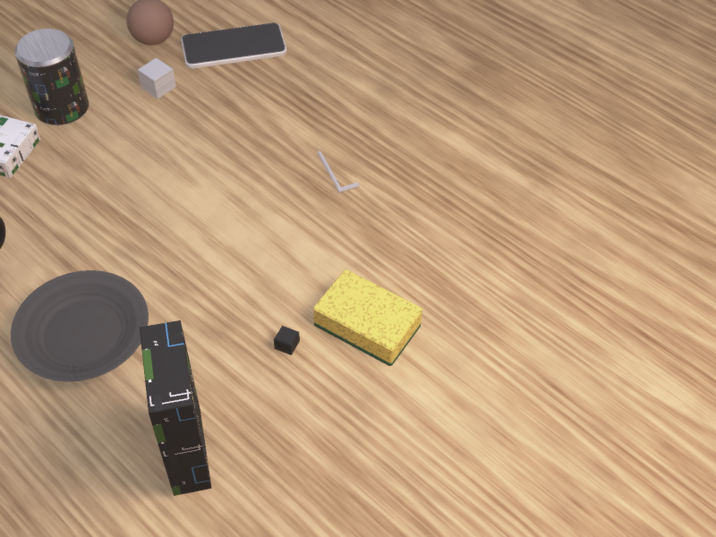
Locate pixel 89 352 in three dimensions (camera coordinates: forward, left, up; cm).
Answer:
(109.2, 30.1, -9.4)

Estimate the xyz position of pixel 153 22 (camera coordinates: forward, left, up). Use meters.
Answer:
(1.377, 0.288, 0.346)

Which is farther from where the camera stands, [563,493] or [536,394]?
[536,394]

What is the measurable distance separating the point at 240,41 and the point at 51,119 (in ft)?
0.970

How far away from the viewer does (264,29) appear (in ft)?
4.721

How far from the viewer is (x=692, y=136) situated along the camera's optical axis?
52.23 inches

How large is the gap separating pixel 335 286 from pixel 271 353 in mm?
105

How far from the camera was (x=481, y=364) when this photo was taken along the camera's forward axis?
109.5 cm

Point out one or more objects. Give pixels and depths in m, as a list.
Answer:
- phone (233, 45): 1.417 m
- plate (79, 326): 1.113 m

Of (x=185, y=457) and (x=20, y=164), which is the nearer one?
(x=185, y=457)

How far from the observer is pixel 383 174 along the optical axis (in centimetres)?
127.4

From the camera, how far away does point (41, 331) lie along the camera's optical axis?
43.54 inches

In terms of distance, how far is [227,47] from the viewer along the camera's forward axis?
55.62 inches

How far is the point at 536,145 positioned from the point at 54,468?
2.402 ft

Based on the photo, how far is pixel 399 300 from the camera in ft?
3.625

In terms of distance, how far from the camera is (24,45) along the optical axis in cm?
125.3

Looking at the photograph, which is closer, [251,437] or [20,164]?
[251,437]

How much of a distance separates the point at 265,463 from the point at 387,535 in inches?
5.84
